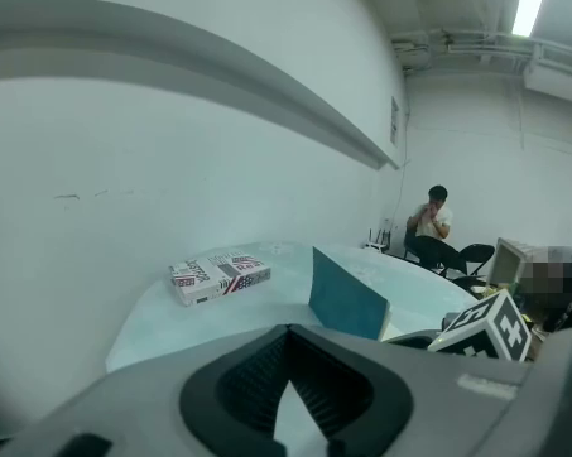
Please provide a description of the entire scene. A gripper is positioned in the foreground before a pale table that holds a box with printed lettering and a flag design, as well as an upright teal object. A black-and-white patterned cube is visible to the right. In the background, a person is seated near dark chairs in a room with white walls.
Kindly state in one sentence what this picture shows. The picture shows a wide-angle view from a gripper facing a pale table with several objects on it, with a seated person in the background of a white-walled room.
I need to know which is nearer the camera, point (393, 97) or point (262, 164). point (262, 164)
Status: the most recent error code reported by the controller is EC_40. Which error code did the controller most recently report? The controller most recently reported error code EC_40.
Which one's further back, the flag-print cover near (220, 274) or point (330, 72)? point (330, 72)
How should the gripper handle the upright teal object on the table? It should grasp the object gently by its sides and lift it steadily so that it does not topple.
